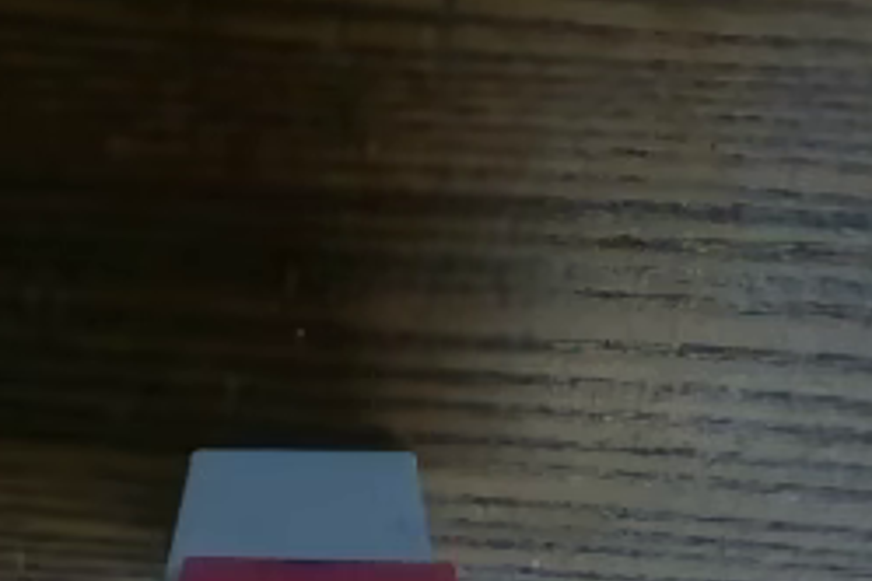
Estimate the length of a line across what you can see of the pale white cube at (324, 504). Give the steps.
Real size ≈ 2.6 cm
Endpoints: (175, 517), (423, 496)
Size in pixels = √((423 - 175)² + (517 - 496)²) = 249 px
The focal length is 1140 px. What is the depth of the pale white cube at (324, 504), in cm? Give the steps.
Depth = focal length · real size / size in pixels = 1140 · 2.6 / 249 = 11.9 cm
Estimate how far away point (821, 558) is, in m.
0.136
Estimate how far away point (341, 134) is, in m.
0.120
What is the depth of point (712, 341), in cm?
12.7
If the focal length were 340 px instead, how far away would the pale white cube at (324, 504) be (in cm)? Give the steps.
Depth = focal length · real size / size in pixels = 340 · 2.6 / 249 = 3.6 cm
